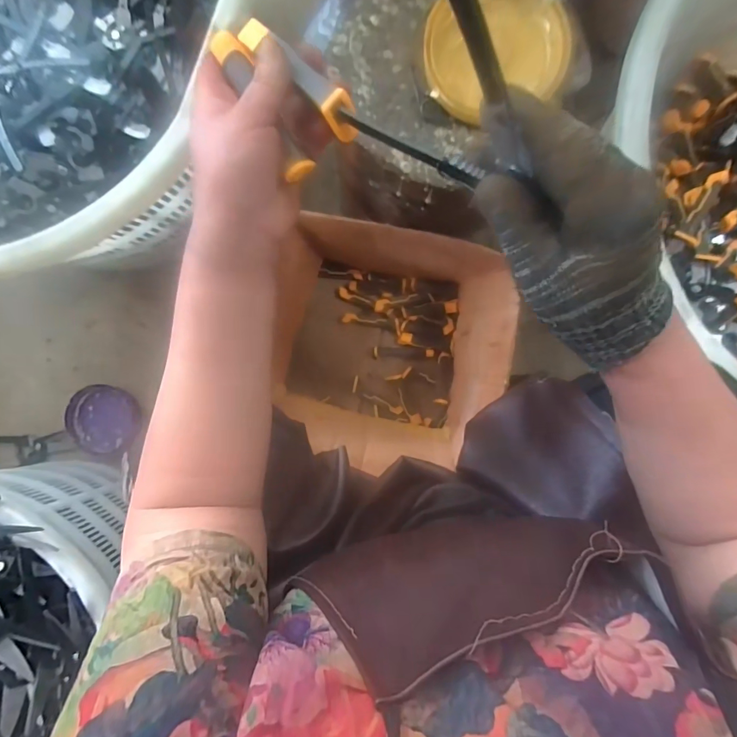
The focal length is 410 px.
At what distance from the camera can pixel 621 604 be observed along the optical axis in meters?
0.213

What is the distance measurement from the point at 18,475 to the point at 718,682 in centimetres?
74.6

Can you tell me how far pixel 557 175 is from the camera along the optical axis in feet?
0.613

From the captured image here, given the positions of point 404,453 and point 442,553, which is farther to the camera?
point 404,453

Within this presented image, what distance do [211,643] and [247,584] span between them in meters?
0.054

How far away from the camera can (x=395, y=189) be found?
44.1 cm

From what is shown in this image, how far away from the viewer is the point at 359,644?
215mm

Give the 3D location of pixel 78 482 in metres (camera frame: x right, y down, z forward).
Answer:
(-0.427, 0.169, 0.612)

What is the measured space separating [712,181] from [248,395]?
2.085 ft

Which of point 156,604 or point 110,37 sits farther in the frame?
point 110,37

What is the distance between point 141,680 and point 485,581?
0.577 feet

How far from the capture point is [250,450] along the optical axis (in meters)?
0.307

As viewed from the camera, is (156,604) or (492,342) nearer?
(156,604)

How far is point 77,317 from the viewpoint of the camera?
73.7 centimetres

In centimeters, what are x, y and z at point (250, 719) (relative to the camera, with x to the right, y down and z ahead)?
(-4.8, 14.3, 16.7)

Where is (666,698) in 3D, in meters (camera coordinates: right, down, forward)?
(0.124, 0.138, 0.169)

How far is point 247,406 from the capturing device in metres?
0.297

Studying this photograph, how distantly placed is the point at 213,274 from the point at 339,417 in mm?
420

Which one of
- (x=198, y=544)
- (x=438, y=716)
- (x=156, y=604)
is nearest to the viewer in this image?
(x=438, y=716)

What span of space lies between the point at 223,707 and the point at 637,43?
0.606m

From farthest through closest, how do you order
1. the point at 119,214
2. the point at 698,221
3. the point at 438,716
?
the point at 698,221, the point at 119,214, the point at 438,716

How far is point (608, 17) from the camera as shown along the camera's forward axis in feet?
2.040

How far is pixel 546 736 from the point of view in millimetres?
178
